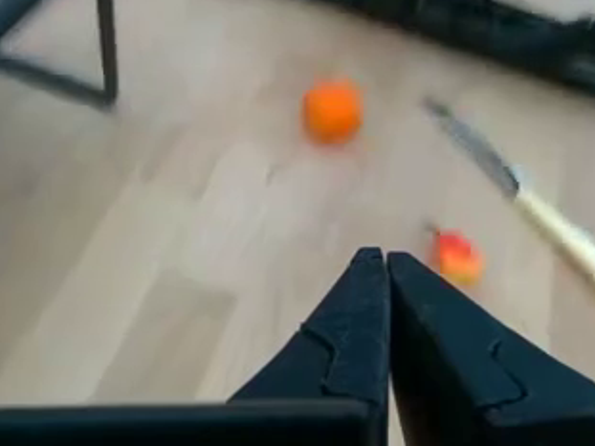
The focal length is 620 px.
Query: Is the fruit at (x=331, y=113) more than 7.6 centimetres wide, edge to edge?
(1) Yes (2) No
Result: 2
